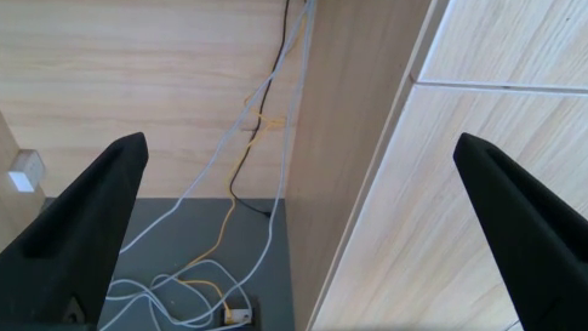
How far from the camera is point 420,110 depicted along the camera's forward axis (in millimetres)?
410

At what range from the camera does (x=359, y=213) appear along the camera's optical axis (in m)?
0.54

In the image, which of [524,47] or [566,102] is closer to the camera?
[524,47]

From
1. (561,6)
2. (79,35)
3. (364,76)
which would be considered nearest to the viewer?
(561,6)

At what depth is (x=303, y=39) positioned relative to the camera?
88.2 cm

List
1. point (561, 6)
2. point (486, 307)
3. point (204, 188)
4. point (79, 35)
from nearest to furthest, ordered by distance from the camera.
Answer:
point (561, 6) → point (486, 307) → point (79, 35) → point (204, 188)

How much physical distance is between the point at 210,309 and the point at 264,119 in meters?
0.50

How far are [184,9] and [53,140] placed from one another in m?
0.52

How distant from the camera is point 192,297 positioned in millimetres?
1057

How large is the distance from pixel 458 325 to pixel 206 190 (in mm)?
742

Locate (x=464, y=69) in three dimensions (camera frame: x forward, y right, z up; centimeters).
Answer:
(37.6, 15.2, 8.5)

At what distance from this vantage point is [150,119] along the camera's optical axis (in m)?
1.02

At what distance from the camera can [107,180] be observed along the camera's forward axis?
9.8 centimetres

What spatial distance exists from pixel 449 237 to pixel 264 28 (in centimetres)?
55.0

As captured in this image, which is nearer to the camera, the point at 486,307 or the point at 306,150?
the point at 486,307

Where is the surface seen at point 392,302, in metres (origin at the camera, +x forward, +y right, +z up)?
(0.744, 0.174, -0.245)

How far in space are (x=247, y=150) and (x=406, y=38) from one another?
76.4cm

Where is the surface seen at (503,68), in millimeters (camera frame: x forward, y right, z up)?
(378, 187, 86)

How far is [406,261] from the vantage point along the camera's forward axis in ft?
2.08

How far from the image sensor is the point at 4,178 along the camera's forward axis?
0.98 metres

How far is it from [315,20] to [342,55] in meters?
0.25

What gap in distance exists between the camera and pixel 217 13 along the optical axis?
2.743 ft

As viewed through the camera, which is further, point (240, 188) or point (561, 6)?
point (240, 188)
